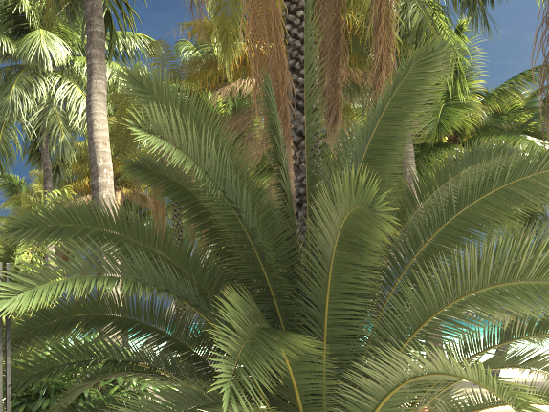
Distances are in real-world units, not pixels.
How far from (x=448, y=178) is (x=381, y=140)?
1549 millimetres

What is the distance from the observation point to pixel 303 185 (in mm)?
8914

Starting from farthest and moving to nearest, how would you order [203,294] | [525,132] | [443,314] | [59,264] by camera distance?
1. [525,132]
2. [203,294]
3. [443,314]
4. [59,264]

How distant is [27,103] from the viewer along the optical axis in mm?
29350

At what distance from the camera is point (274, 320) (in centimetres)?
644

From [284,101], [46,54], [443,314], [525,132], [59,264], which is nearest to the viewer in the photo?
[59,264]

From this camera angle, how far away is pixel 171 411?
4.94m

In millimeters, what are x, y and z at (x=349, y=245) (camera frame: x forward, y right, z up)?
(5280, 455, -237)

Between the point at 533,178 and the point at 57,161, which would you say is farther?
the point at 57,161

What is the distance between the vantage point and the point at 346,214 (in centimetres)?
496

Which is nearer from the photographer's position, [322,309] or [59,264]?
[59,264]

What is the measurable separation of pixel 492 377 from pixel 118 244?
312 cm

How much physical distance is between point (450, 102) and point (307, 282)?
19.4 m

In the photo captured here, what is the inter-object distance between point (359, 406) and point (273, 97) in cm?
292

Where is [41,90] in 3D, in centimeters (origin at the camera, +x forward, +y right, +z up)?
(3040, -855, 424)

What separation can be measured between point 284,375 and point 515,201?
6.37ft

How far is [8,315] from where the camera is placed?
16.5 ft

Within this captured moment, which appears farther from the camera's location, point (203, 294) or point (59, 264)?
point (203, 294)

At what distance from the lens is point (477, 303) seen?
18.2 ft

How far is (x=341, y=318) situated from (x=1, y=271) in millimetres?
2518

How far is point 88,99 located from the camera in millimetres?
13476

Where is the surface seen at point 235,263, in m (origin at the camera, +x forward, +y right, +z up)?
(6.43, -0.29, -0.43)

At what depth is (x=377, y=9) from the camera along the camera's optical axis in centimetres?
877
